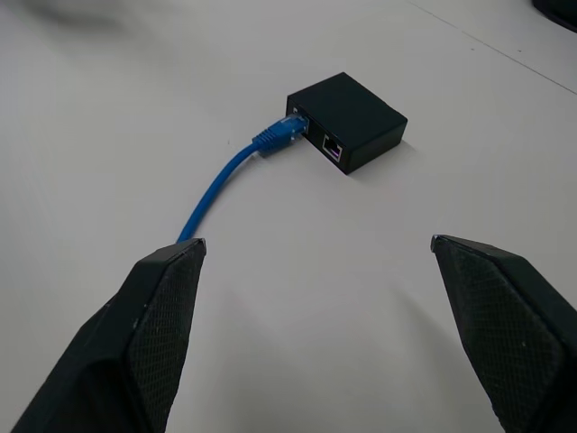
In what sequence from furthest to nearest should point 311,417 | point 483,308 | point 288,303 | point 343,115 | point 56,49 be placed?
point 56,49
point 343,115
point 288,303
point 311,417
point 483,308

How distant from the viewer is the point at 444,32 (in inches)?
11.16

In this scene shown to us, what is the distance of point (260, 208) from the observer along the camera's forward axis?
0.176 metres

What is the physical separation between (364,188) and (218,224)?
0.079 m

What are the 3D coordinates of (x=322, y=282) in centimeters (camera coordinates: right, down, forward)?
(1.6, 2.8, 14.9)

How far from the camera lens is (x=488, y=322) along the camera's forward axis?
75 millimetres

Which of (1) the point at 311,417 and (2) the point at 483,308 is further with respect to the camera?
(1) the point at 311,417

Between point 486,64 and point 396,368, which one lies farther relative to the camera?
point 486,64

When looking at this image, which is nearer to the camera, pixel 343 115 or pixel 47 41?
pixel 343 115

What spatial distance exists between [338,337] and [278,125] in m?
0.114

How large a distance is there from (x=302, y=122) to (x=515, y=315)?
149mm

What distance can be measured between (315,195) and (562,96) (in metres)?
0.200

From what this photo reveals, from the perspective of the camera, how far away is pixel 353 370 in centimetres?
12.2

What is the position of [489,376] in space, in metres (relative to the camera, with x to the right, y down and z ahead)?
(0.043, 0.034, 0.074)

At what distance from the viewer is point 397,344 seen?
0.128m

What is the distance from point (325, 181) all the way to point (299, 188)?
1.5 centimetres

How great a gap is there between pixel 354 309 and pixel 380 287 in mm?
16

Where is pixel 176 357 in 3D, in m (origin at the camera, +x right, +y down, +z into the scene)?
(-0.023, 0.031, 0.077)

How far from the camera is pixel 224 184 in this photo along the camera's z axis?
0.602 feet

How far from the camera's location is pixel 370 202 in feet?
0.603

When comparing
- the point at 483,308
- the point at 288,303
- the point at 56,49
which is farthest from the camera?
the point at 56,49

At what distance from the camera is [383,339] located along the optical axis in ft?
0.425

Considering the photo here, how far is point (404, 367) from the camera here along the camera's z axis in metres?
0.122
